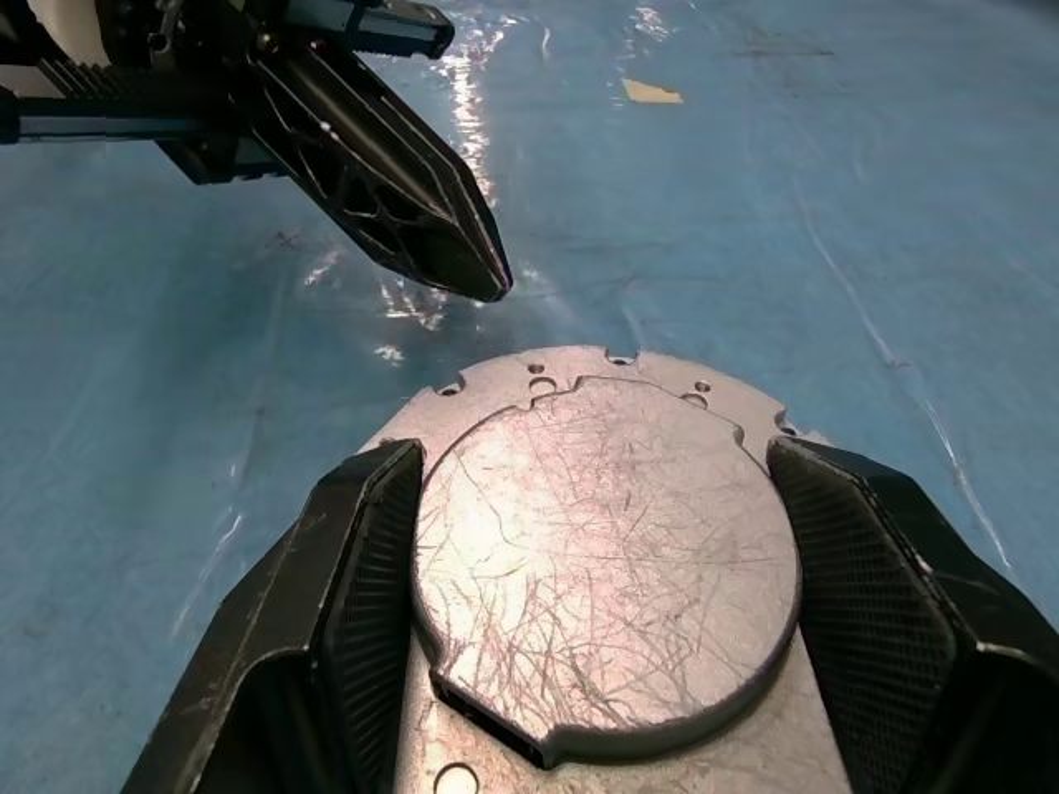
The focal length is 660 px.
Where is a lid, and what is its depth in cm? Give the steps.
Position in the image: (604, 553)
Edge pixels: (419, 617), (786, 518)
Size in pixels = sqrt((786 - 419)**2 + (617 - 518)**2) = 380 px
Actual size ~ 4.9 cm
Distance = focal length * actual size / size in pixels = 660 * 4.9 / 380 = 8.5 cm
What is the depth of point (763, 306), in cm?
18.0
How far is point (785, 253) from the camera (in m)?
0.197
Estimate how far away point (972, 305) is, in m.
0.183
